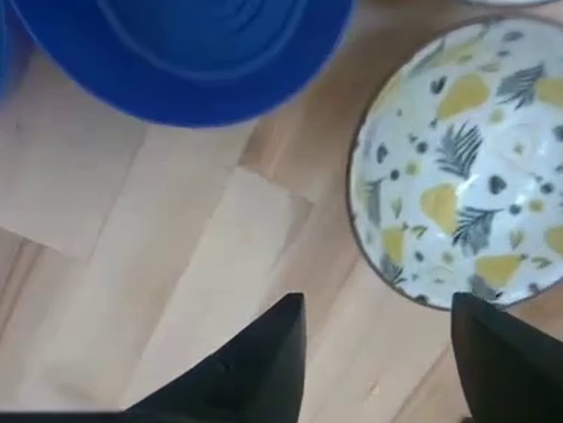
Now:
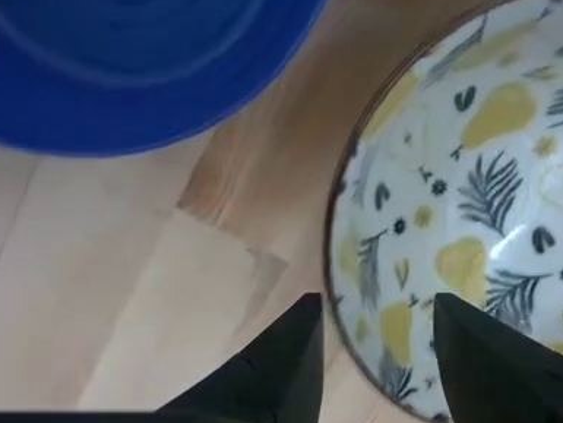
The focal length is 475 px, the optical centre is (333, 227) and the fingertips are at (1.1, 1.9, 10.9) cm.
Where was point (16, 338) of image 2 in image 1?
[125, 260]
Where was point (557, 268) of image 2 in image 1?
[507, 204]
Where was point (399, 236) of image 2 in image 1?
[395, 181]
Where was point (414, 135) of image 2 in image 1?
[403, 111]
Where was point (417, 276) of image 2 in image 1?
[407, 210]
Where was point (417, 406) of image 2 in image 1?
[406, 289]
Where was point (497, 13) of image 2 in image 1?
[451, 35]
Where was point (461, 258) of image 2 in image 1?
[438, 198]
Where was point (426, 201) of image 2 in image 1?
[413, 157]
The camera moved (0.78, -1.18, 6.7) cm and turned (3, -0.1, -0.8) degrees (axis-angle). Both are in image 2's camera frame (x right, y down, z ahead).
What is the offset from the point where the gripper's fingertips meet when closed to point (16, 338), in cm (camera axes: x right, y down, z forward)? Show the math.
Match in image 1: (125, 260)
Lens distortion: small
Without the rotation = (125, 260) rotated by (-3, 0.1, 0.8) degrees = (124, 282)
Disparity in x = 124 - 16 = 108 px
Pixels from centre = 124 - 333 = -209 px
Depth = (focal length * move right - pixels from centre * move ahead) / disparity = (475 * 0.78 - (-209) * 6.7) / 108 = (370.5 - (-1400.3)) / 108 = 1770.8 / 108 = 16.4 cm
Right of the camera: about -11.1 cm
Down from the camera: about 3.9 cm
From the fingertips = (right, down, depth) - fingertips = (-11.1, 3.9, 16.4) - (1.1, 1.9, 10.9) = (-12.2, 2.0, 5.5) cm
If I closed now, would that point be between the fingertips? no
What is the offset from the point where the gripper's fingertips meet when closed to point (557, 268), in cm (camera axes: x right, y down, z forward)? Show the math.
Match in image 1: (507, 204)
Lens distortion: small
Without the rotation = (507, 204) rotated by (-3, 0.1, 0.8) degrees = (508, 231)
Disparity in x = 508 - 557 = -49 px
Pixels from centre = 508 - 333 = 175 px
Depth = (focal length * move right - pixels from centre * move ahead) / disparity = (475 * 0.78 - 175 * 6.7) / (-49) = (370.5 - 1172.5) / (-49) = -802 / (-49) = 16.4 cm
Right of the camera = (x - centre x) * depth / focal length = (557 - 333) * 16.4 / 475 = 7.7 cm
Down from the camera = (y - centre y) * depth / focal length = (268 - 227) * 16.4 / 475 = 1.4 cm
From the fingertips = (right, down, depth) - fingertips = (7.7, 1.4, 16.4) - (1.1, 1.9, 10.9) = (6.6, -0.5, 5.5) cm
If I closed now, would that point be between the fingertips? no
